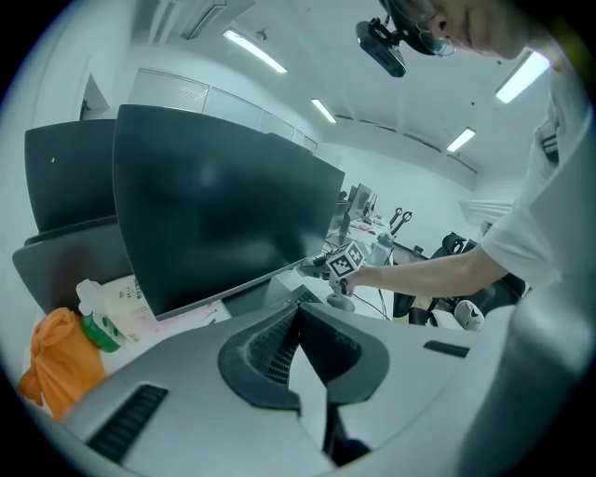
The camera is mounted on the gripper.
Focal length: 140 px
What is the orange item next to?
The orange item is next to a green and white bottle.
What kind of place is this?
An office or lab room
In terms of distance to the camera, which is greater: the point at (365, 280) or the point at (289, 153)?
point at (365, 280)
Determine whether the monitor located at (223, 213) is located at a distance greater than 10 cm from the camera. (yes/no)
yes
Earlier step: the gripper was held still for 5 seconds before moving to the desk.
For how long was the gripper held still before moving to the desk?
5 seconds
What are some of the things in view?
There are dark monitors, an orange cloth or bag, a green and white bottle, a person, and a cube with a black and white marker pattern.
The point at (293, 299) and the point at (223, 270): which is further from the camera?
point at (293, 299)
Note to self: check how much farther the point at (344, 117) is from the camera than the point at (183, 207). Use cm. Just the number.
369.0
